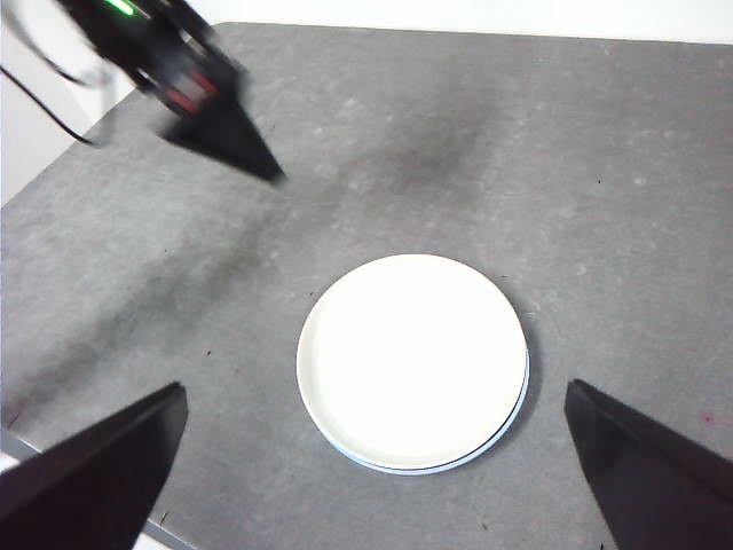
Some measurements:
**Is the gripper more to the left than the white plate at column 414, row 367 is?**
Yes.

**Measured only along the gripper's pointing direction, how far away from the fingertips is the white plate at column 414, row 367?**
309 mm along the approach axis.

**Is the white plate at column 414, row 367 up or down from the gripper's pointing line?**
It's down in the gripper's frame.

